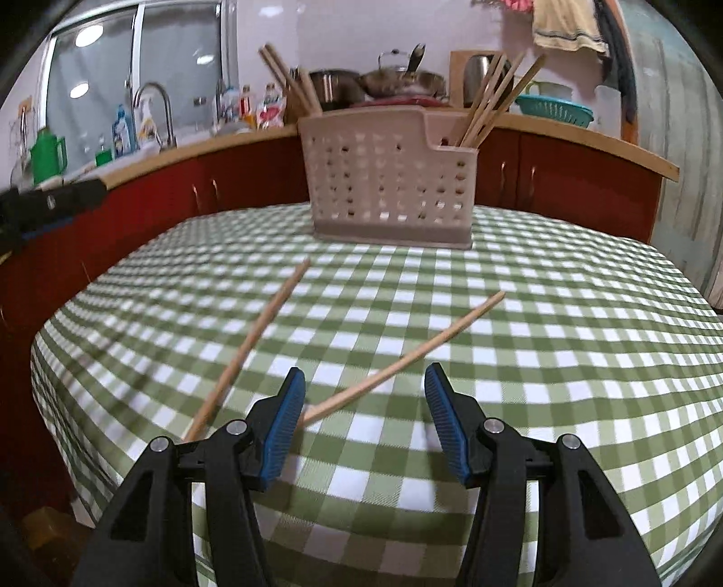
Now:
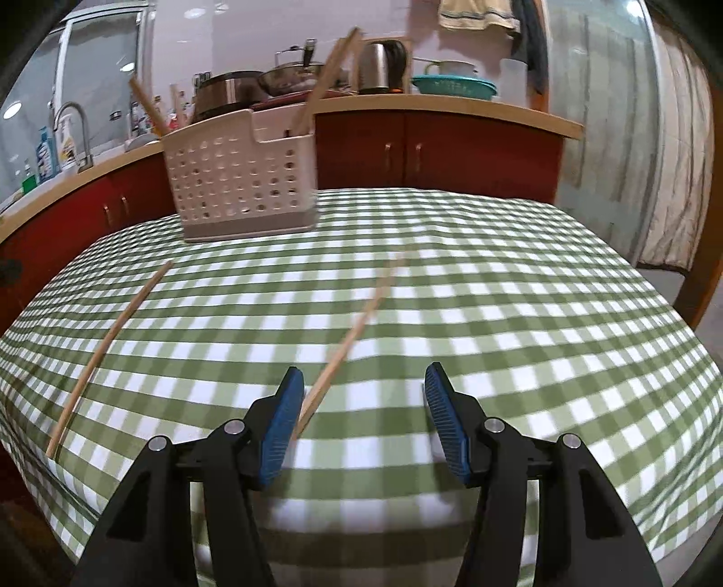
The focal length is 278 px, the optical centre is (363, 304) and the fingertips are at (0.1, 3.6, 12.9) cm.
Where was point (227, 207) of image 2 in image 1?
[379, 209]
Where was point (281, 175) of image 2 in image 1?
[449, 186]
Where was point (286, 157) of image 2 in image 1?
[457, 167]
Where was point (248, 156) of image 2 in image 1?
[415, 159]
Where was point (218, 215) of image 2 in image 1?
[367, 216]
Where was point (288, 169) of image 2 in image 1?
[458, 180]
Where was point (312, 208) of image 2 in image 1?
[470, 225]
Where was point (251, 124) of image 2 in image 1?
[423, 125]
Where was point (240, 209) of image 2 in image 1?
[395, 213]
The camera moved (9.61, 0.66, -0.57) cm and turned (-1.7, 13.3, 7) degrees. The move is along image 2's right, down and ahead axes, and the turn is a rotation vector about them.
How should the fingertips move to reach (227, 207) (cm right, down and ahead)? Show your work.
In image 1: (379, 209)
Lens distortion: too large to triangulate
Depth by eye ≈ 27.6 cm
Right of the camera ≈ -15.6 cm
Down from the camera ≈ -11.1 cm
Offset = (right, down, depth) - fingertips = (-15.6, -11.1, 27.6) - (0.1, 3.6, 12.9) = (-15.7, -14.7, 14.7) cm
Is that point where the fingertips would close? no
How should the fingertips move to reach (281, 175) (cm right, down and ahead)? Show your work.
In image 1: (449, 186)
Lens distortion: too large to triangulate
Depth by eye ≈ 25.8 cm
Right of the camera ≈ -8.6 cm
Down from the camera ≈ -13.5 cm
Offset = (right, down, depth) - fingertips = (-8.6, -13.5, 25.8) - (0.1, 3.6, 12.9) = (-8.7, -17.1, 12.9) cm
Is that point where the fingertips would close? no
